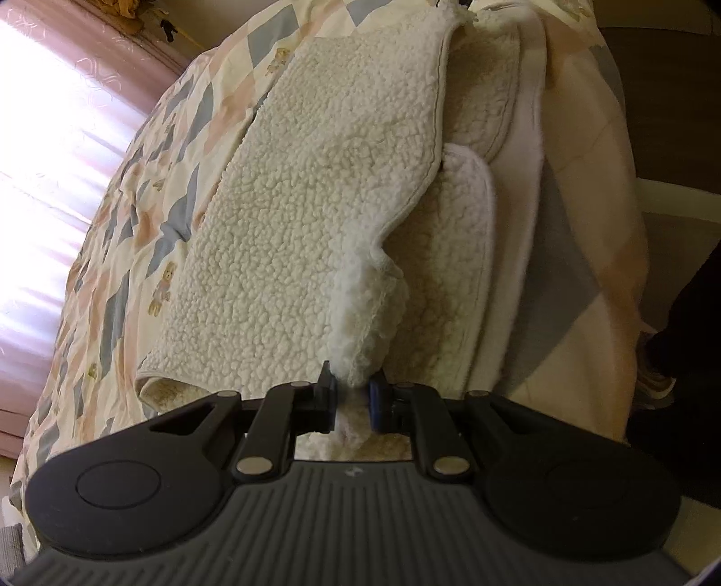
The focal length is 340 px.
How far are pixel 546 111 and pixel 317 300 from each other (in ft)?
0.67

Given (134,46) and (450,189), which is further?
(134,46)

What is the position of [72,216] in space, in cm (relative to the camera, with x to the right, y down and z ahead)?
(-148.3, -38.6, 127.5)

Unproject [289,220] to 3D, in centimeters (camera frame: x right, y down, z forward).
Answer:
(-4.6, -4.9, 23.3)

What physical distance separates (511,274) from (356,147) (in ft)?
0.42

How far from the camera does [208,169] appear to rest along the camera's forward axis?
0.49 metres

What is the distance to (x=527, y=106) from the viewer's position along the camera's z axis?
17.4cm

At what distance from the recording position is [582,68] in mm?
180

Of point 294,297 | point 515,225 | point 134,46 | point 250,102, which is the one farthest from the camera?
point 134,46

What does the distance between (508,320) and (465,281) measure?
0.03m

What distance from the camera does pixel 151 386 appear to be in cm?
26.4

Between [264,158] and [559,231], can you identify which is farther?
[264,158]

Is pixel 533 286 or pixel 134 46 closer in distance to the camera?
pixel 533 286

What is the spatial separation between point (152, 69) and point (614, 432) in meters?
2.34

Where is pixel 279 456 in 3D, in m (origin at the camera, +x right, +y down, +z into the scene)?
(-0.016, 0.036, 0.066)

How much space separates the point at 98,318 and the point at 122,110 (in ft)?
5.16

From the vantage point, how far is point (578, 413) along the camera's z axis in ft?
0.42

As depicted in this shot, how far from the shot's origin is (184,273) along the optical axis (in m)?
0.28

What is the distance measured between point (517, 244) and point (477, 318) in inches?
1.76

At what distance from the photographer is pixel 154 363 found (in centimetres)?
26.2

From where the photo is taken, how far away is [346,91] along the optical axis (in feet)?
0.78

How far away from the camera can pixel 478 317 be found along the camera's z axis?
0.15 metres

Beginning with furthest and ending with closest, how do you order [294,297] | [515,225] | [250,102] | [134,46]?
[134,46]
[250,102]
[294,297]
[515,225]
